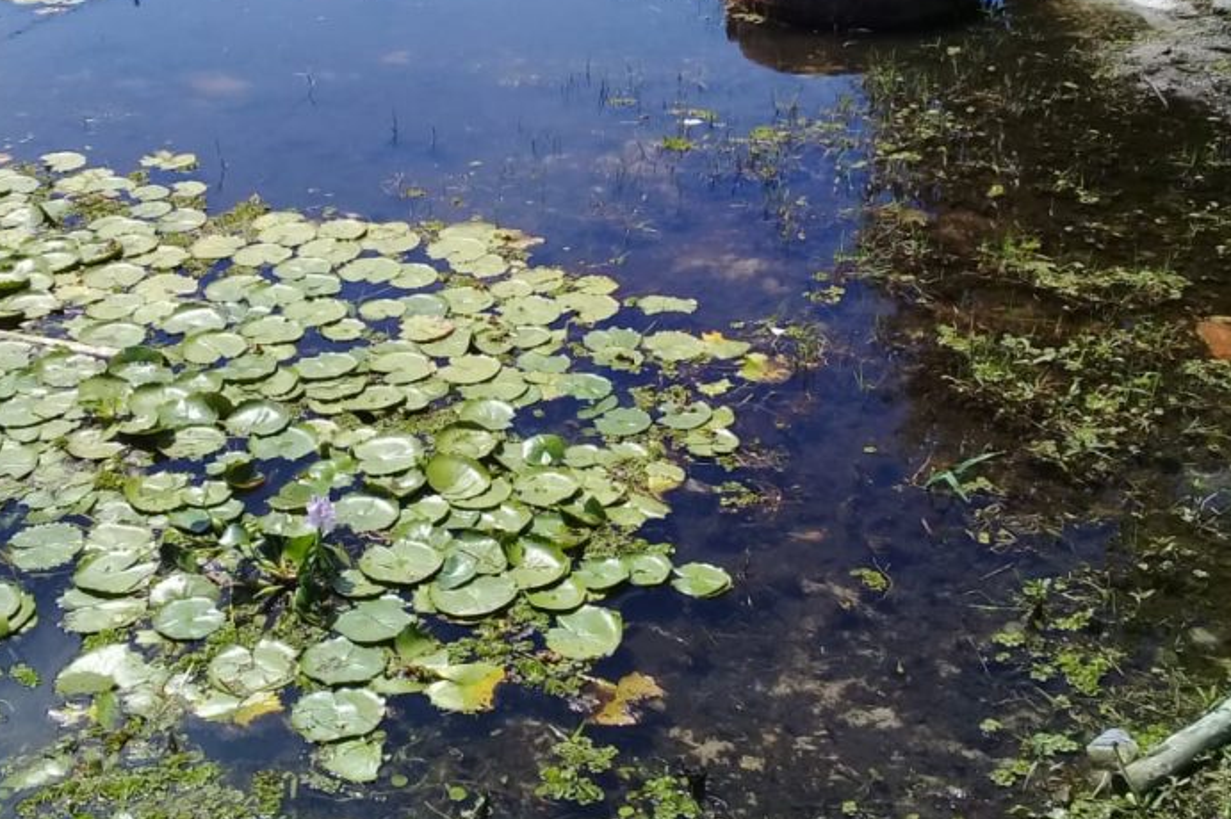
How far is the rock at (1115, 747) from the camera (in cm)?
293.8
